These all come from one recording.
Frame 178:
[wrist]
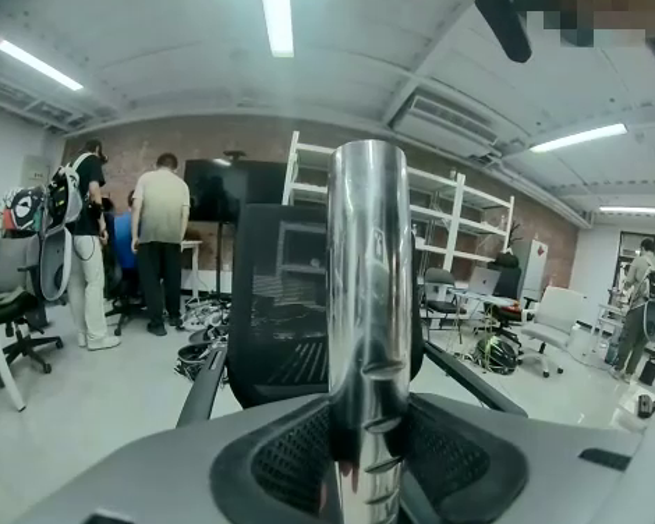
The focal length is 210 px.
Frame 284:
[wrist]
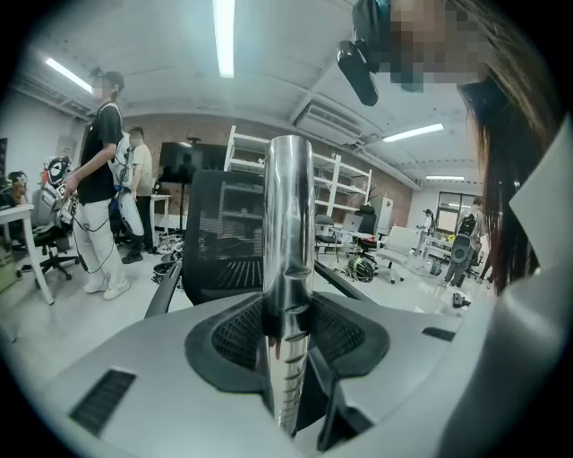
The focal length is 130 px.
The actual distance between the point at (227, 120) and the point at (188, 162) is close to 1.36 m.
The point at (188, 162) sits 1.98 m from the camera.
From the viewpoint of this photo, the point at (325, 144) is 3.16 m away.
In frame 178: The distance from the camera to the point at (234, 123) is 2.84 m.
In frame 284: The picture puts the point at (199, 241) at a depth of 0.40 m.
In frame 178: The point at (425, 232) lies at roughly 3.12 m from the camera.
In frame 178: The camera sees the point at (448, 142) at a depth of 2.74 m.
